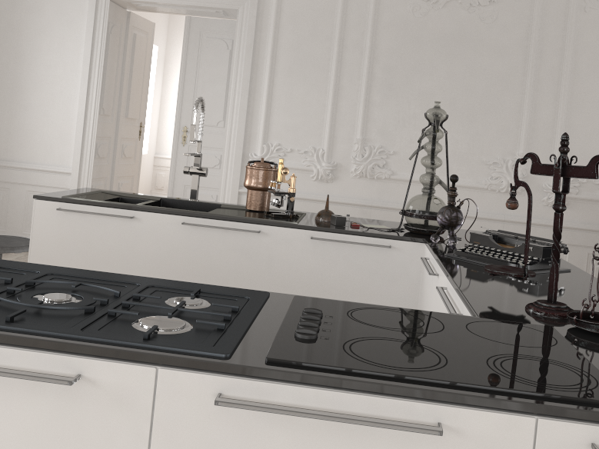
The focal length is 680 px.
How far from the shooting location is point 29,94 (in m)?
6.27

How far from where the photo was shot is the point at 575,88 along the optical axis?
5.81 metres

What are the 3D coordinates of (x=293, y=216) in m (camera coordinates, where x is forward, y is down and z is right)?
(3.47, -0.04, -0.03)

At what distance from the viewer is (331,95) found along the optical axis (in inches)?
236

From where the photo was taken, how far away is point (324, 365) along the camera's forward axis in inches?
47.6

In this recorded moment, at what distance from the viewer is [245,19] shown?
5984 mm

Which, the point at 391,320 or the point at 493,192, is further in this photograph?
the point at 493,192

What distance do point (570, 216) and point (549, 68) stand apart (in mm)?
1310

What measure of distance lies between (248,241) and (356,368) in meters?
2.06

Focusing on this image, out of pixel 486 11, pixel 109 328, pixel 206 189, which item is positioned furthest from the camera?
pixel 206 189

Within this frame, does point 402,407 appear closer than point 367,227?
Yes

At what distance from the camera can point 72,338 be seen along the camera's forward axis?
1235mm

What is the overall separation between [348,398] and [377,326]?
352 millimetres

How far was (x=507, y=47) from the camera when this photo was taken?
19.1 feet

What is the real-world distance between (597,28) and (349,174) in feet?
8.23

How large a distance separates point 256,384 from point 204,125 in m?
5.74

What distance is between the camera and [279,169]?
135 inches

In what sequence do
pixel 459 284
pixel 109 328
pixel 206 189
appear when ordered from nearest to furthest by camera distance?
pixel 109 328
pixel 459 284
pixel 206 189

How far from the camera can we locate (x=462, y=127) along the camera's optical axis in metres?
5.94

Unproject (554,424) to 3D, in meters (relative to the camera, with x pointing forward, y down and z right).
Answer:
(1.14, 0.32, 0.41)

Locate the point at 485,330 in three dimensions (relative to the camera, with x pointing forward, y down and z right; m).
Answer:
(1.56, 0.24, 0.42)

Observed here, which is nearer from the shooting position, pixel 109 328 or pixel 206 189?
pixel 109 328

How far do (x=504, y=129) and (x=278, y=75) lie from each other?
206 centimetres
